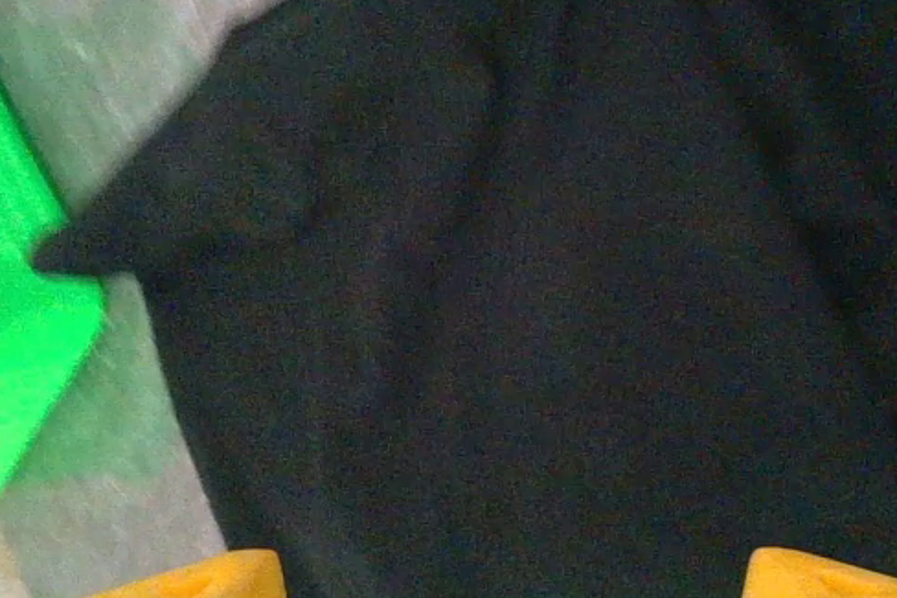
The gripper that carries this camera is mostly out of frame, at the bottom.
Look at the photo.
What planar nudge makes the fingers point straight at the black cloth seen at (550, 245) in cm?
=> 1.0 cm to the right and 0.2 cm up
my fingertips and the green basket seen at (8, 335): how far apart in cm?
=> 33.0 cm
Distance from the jaw tips to the black cloth along the approach axis in cm?
=> 12.0 cm
